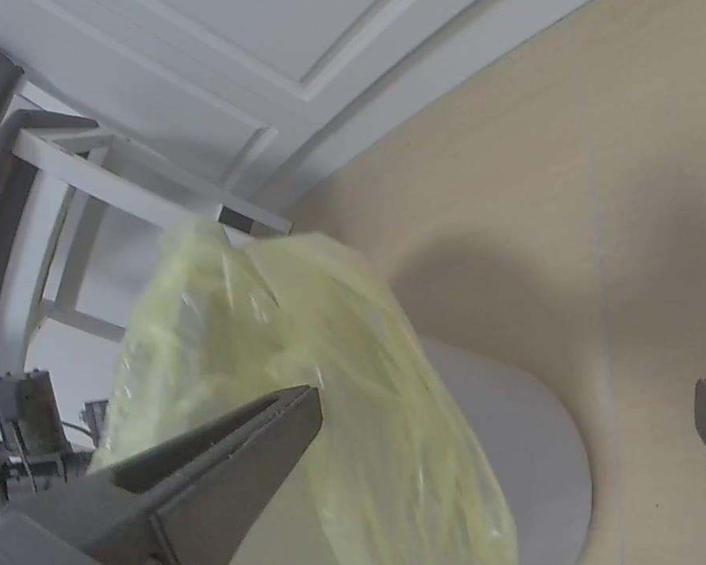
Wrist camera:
Estimate depth: the spot at (x=607, y=408). A rough figure will do. roughly 225 millimetres
What's the straight distance from the spot at (x=352, y=150) over to the spot at (x=564, y=144)? A rough figure will do. roughly 438 millimetres
camera distance: the spot at (x=564, y=144) less than the spot at (x=352, y=150)? Answer yes or no. yes
Not the pixel distance, the real one: how far is the spot at (x=347, y=40) from the spot at (x=273, y=454)? A rough figure will do. roughly 489 millimetres
Estimate how far the spot at (x=155, y=22) lies from the spot at (x=223, y=62) in the physical scene. A rough figure will do. roughly 108 millimetres
